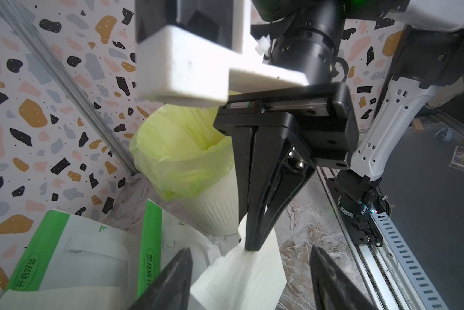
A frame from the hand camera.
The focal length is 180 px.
In which horizontal direction in the image should the gripper be moved to line up with the green bag located at (188, 161)?
Options: right | left
left
With the camera as the reference point, is the cream-white ruled paper receipt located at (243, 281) closer or farther than the green bag located at (188, 161)?
Options: farther | closer
closer
The cream-white ruled paper receipt won't move. To reach it, does the green bag located at (188, 161) go up or down in the image?
Options: down | up
down
